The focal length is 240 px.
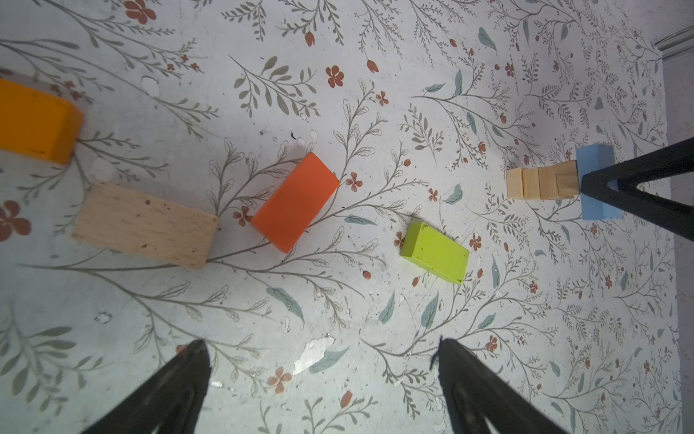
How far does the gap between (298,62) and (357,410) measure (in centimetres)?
24.7

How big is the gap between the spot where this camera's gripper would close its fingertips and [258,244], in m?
0.088

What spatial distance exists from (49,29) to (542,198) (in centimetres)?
38.4

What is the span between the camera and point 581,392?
0.300 metres

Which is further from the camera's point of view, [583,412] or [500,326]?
[583,412]

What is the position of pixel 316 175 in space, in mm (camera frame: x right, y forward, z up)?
(-8, 166, 24)

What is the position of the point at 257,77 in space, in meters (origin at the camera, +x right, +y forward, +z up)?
(-0.048, 0.170, 0.089)

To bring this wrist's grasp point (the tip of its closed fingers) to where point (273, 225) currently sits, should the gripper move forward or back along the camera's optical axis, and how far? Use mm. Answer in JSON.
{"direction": "forward", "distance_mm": 59}

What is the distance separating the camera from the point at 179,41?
152 millimetres

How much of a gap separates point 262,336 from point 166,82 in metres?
0.159

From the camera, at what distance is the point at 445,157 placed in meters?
0.236

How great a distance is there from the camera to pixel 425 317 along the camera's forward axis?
0.699 ft

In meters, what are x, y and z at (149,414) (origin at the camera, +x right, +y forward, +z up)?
(-0.047, 0.064, -0.049)

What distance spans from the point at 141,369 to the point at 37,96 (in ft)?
0.449

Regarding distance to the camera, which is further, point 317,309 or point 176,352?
point 317,309

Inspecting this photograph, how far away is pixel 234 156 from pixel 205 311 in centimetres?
9.2

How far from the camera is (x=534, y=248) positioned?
0.927ft

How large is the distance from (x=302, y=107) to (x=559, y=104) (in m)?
0.366

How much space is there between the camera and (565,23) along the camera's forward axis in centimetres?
34.8

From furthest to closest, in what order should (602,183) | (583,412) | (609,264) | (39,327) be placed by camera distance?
(609,264) → (583,412) → (602,183) → (39,327)

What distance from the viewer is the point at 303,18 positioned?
18.7 cm

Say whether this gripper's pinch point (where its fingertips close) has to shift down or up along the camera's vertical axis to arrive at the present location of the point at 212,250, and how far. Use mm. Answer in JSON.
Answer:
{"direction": "up", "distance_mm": 30}

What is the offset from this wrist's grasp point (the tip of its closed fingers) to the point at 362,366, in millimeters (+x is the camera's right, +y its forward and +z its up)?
(27, 92, -57)

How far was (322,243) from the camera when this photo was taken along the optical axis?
0.592ft

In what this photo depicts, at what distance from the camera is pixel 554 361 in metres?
0.283

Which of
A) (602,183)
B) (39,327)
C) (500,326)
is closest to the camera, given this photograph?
(39,327)

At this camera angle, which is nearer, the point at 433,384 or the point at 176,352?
the point at 176,352
